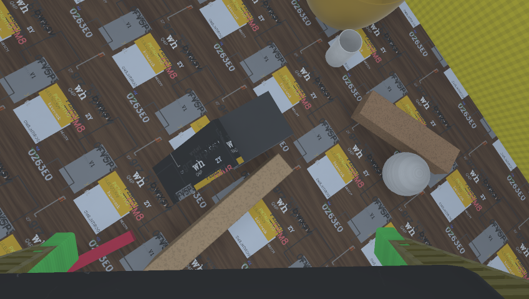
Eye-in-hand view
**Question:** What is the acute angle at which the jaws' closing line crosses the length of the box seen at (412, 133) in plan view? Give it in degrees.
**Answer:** 33°

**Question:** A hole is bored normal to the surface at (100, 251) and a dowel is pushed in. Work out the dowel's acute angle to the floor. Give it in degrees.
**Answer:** 90°

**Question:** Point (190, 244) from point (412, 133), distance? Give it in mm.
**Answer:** 365mm

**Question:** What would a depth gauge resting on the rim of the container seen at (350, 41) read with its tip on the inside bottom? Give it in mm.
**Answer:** 55mm

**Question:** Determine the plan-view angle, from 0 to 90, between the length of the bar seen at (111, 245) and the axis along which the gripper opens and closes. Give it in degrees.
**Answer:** 26°

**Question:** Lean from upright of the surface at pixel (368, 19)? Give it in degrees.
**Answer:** 5°

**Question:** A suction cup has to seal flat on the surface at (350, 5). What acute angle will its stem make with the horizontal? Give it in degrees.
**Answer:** 1°

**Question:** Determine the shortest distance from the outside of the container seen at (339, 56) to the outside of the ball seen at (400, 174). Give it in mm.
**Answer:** 164mm

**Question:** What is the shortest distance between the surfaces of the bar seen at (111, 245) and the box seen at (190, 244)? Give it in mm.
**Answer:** 35mm

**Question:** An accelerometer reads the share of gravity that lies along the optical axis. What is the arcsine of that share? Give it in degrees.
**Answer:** 79°

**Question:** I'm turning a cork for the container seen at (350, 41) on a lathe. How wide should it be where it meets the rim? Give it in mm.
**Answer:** 35mm

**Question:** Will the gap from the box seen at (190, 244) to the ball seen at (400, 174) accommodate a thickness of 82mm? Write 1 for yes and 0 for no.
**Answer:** 1

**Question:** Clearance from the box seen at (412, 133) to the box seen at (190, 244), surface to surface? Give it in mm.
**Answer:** 147mm

